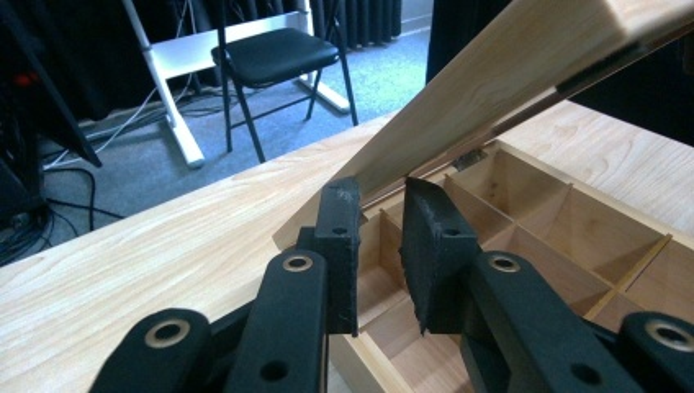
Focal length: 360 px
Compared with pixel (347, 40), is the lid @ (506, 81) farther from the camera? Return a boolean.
False
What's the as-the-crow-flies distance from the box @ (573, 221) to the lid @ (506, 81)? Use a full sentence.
Taking depth into account, the box @ (573, 221) and the lid @ (506, 81) are 27.5 cm apart.
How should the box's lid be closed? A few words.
Lower it slowly, gripper clear.
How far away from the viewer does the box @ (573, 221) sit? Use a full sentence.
Seen from the camera, the box @ (573, 221) lies at a depth of 29.1 cm.
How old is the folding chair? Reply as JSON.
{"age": null, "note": "can't tell from the photo"}
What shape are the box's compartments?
The compartments are rectangular.
